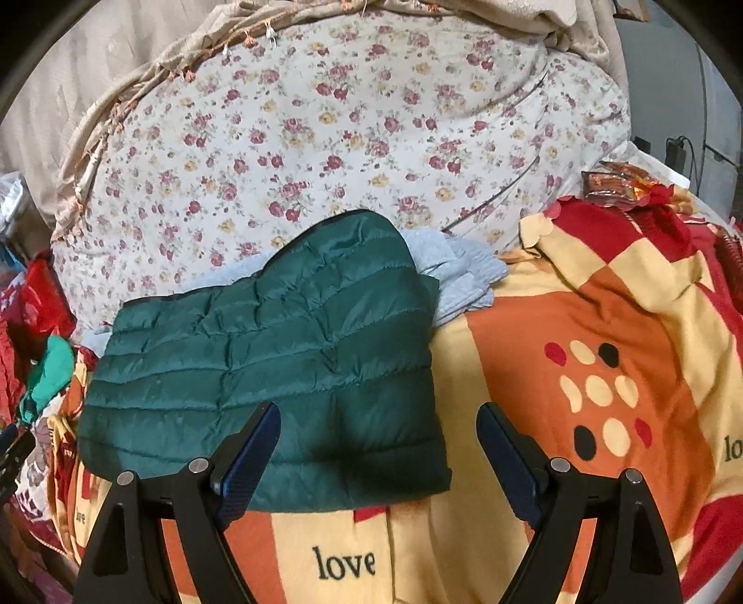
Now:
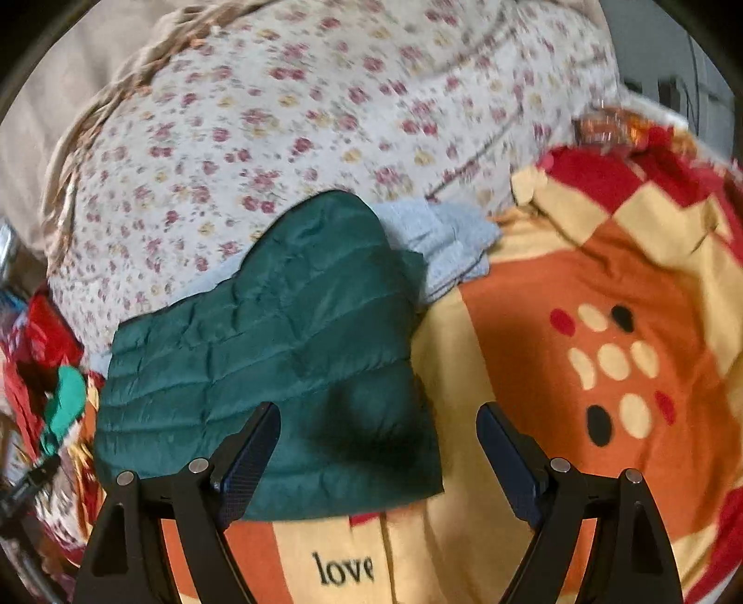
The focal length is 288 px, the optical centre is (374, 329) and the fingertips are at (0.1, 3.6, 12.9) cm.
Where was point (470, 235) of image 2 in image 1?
[481, 269]
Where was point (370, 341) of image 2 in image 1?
[400, 348]
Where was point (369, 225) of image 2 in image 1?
[399, 247]
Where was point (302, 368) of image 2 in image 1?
[331, 366]
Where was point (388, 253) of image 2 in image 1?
[414, 275]
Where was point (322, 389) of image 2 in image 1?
[353, 385]
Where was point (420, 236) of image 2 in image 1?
[436, 264]
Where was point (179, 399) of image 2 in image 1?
[192, 382]
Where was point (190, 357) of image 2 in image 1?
[207, 344]
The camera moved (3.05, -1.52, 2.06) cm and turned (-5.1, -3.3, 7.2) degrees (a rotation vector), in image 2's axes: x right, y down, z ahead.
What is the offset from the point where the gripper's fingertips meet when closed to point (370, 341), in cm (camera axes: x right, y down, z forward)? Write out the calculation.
Match in image 1: (400, 348)
Lens distortion: small
Without the rotation = (400, 348) rotated by (5.1, 3.3, -7.2) degrees = (417, 318)
Shift in x = 417 - 370 = 47 px
Pixels from centre = 417 - 374 = 43 px
Depth = (focal length * move right - pixels from centre * move ahead) / shift = (288 * 3.05 - 43 * 2.06) / 47 = (878.4 - 88.58) / 47 = 789.82 / 47 = 16.8 cm
Right of the camera = (x - centre x) * depth / focal length = (370 - 374) * 16.8 / 288 = -0.2 cm
Down from the camera = (y - centre y) * depth / focal length = (341 - 329) * 16.8 / 288 = 0.7 cm
Offset = (right, down, depth) - fingertips = (-0.2, 0.7, 16.8) - (0.1, 3.6, 12.9) = (-0.3, -2.9, 3.9) cm
Is that point where the fingertips would close? no
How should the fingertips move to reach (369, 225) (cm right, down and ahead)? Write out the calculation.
Match in image 1: (399, 247)
Lens distortion: small
Without the rotation = (399, 247) rotated by (5.1, 3.3, -7.2) degrees = (404, 214)
Shift in x = 404 - 369 = 35 px
Pixels from centre = 404 - 374 = 30 px
Depth = (focal length * move right - pixels from centre * move ahead) / shift = (288 * 3.05 - 30 * 2.06) / 35 = (878.4 - 61.8) / 35 = 816.6 / 35 = 23.3 cm
Right of the camera ≈ -0.4 cm
Down from the camera ≈ -8.9 cm
Offset = (right, down, depth) - fingertips = (-0.4, -8.9, 23.3) - (0.1, 3.6, 12.9) = (-0.5, -12.5, 10.4) cm
Is that point where the fingertips would close? no
